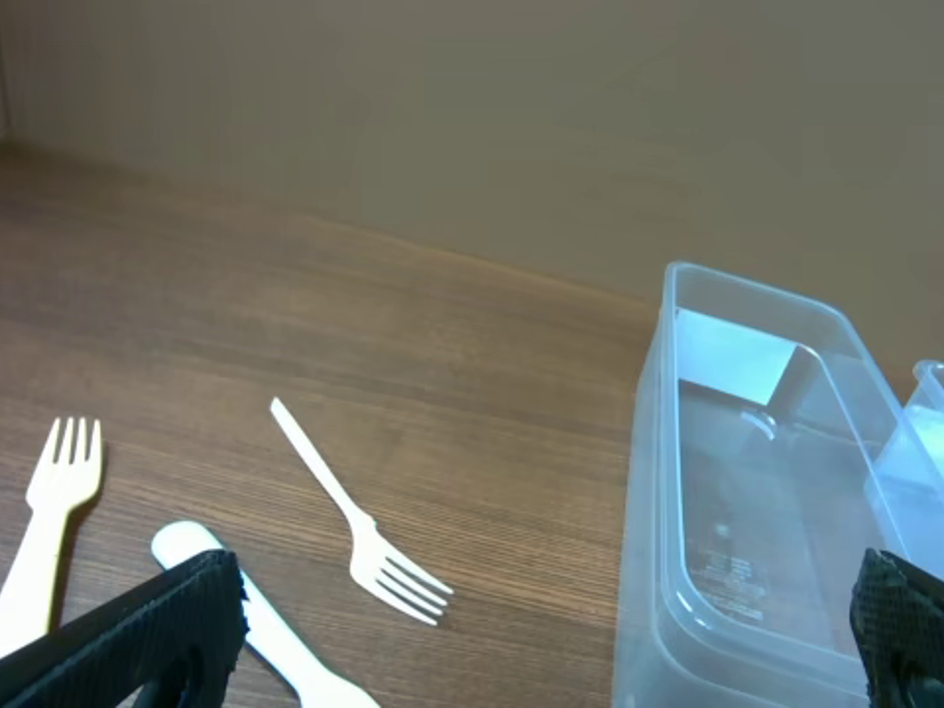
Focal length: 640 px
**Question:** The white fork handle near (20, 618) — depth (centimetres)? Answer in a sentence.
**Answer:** The camera is separated from the white fork handle near (20, 618) by 23 cm.

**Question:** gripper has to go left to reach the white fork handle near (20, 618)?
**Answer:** Yes.

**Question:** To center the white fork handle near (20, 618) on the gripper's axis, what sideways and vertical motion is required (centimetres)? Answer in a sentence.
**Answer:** The in-plane displacement from the gripper axis to the white fork handle near (20, 618) amounts to 19 cm left and 12 cm down.

